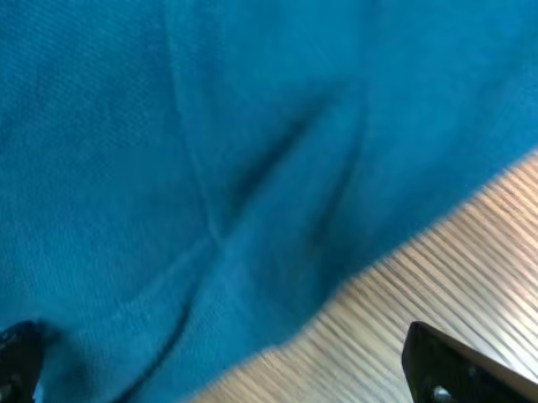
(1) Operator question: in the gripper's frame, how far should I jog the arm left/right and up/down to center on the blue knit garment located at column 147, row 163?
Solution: Move 0.023m to the left and 0.035m up.
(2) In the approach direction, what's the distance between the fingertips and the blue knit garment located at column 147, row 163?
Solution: Looks like 0.036m.
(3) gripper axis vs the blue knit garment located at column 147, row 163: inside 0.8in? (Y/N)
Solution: N
